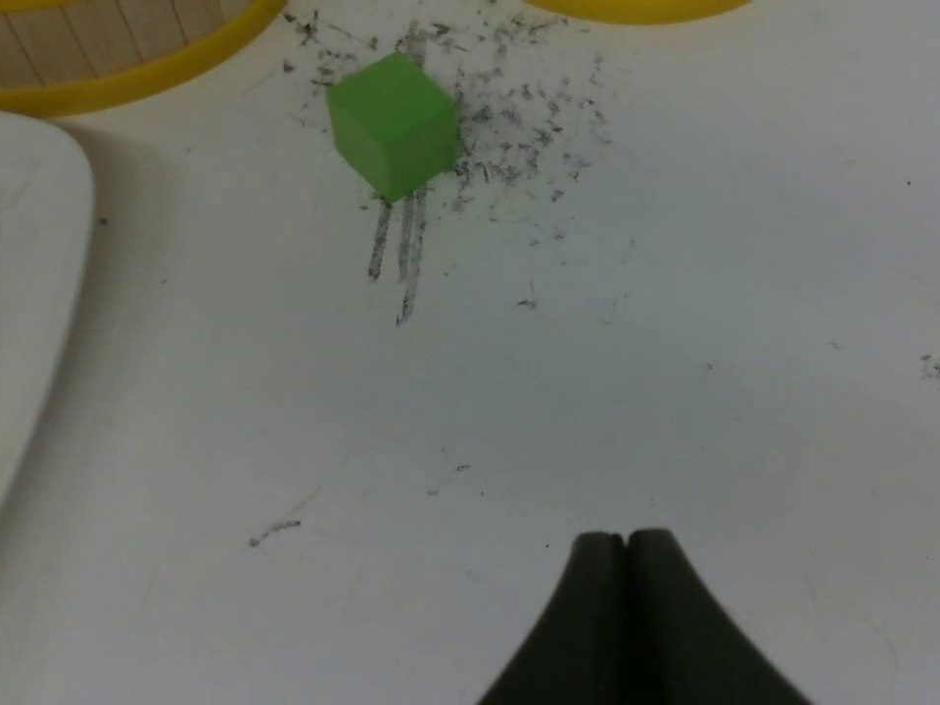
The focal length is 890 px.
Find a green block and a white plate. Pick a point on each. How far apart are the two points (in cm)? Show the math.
Green block: at (394, 111), depth ≈ 32.3 cm
White plate: at (15, 169), depth ≈ 31.1 cm
Difference in the image plane ≈ 13.2 cm
Depth difference = 32.3 - 31.1 = 1.2 cm
Total distance = sqrt(difference in the image plane^2 + depth difference^2) = sqrt(13.2^2 + 1.2^2) = 13.3 cm
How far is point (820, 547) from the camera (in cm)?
30.7
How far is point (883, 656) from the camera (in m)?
0.293
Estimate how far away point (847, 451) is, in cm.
32.4
